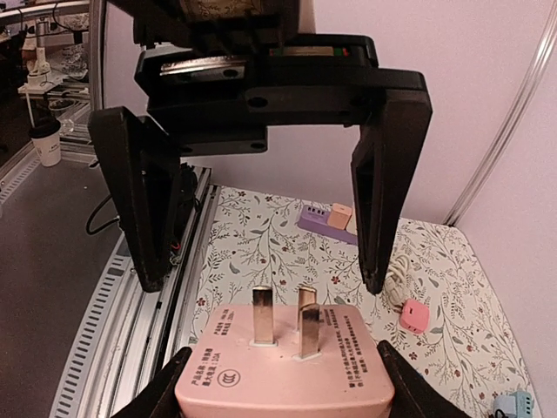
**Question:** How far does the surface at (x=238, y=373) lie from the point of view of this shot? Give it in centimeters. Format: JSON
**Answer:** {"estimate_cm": 7.4}

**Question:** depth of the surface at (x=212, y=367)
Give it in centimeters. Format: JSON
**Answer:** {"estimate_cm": 7.5}

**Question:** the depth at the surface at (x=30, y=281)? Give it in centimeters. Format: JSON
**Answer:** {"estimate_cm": 37.2}

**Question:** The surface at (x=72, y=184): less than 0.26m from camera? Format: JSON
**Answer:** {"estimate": false}

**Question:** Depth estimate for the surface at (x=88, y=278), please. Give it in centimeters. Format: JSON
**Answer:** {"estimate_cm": 42.0}

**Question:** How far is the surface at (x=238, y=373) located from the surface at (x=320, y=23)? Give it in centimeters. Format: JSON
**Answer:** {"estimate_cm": 59.9}

